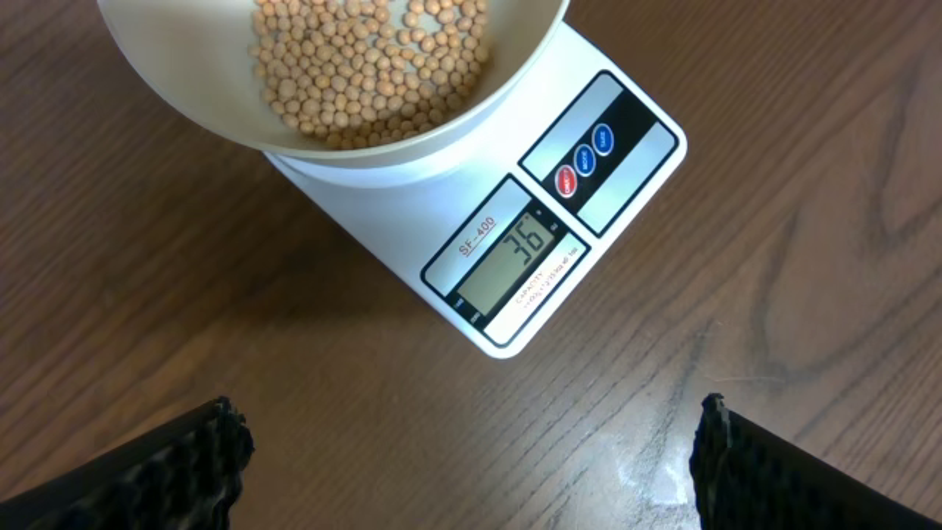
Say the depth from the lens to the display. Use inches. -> About 9.4 in
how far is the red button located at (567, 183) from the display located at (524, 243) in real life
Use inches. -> About 1.5 in
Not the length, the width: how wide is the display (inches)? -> About 0.7 in
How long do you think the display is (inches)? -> About 2.1 in
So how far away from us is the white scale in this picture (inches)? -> About 9.3 in
